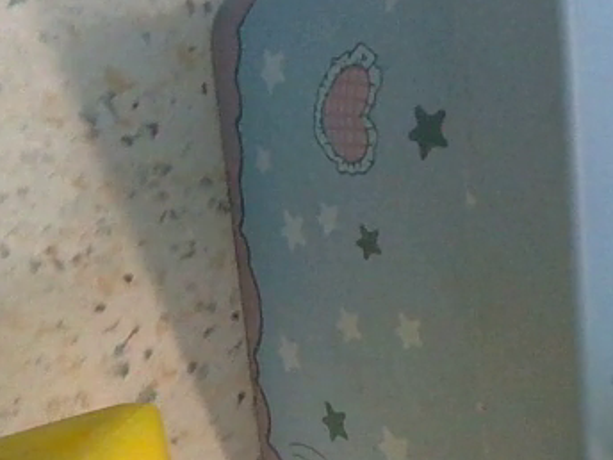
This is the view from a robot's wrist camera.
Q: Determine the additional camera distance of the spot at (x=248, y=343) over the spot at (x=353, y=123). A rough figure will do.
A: 4 cm
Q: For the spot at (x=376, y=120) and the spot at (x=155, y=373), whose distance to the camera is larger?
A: the spot at (x=155, y=373)
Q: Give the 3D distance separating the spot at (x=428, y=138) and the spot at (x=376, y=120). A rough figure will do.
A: 1 cm
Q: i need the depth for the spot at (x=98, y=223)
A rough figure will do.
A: 12 cm
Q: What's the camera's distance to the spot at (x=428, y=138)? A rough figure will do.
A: 8 cm
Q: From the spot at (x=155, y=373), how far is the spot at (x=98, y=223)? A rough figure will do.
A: 3 cm
